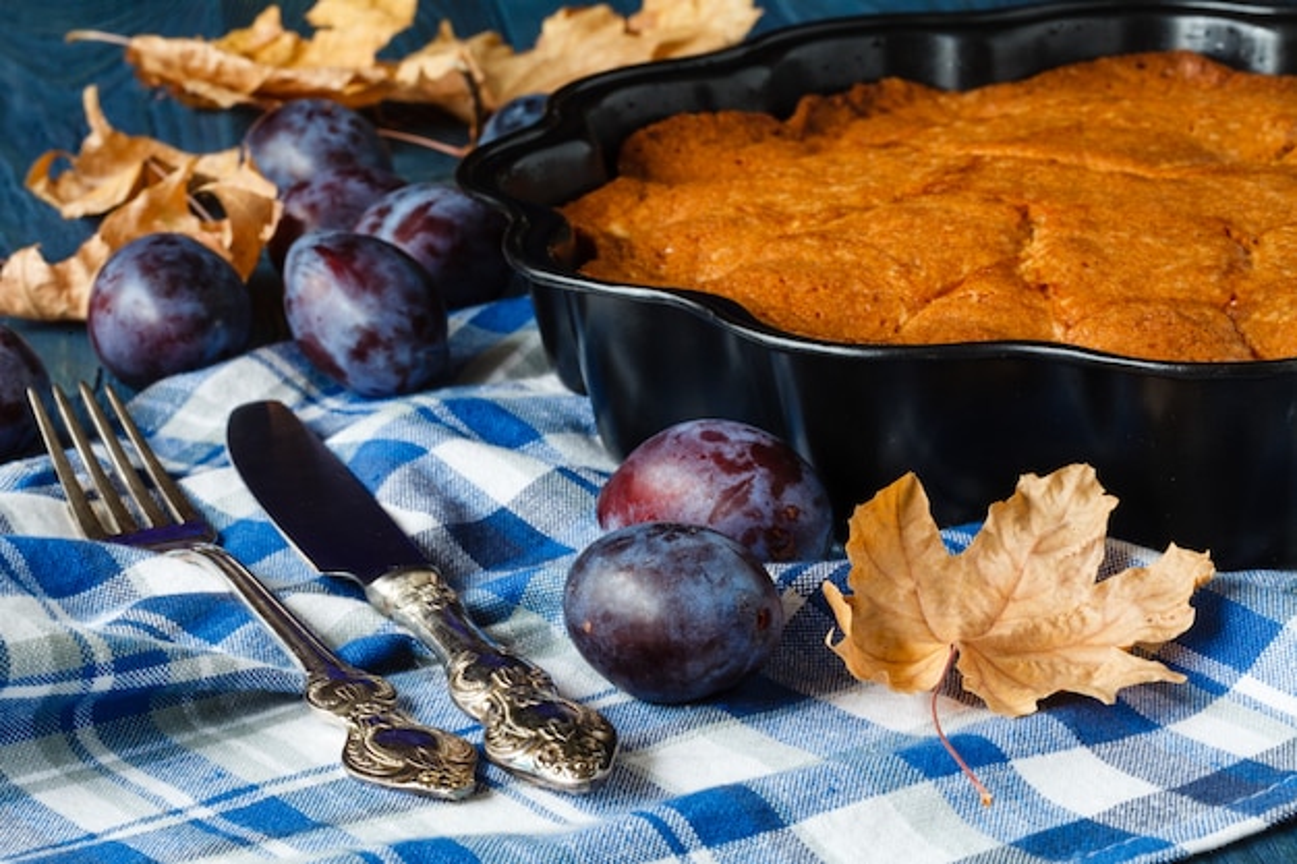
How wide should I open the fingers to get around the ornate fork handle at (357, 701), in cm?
1.8 centimeters
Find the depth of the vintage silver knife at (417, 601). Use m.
0.558 meters
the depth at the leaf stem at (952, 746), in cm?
50.2 centimeters
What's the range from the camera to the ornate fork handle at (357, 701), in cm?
52.5 centimeters
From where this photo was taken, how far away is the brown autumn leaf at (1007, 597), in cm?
51.8 centimeters
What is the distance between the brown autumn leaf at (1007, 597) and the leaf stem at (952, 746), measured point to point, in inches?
1.3 inches
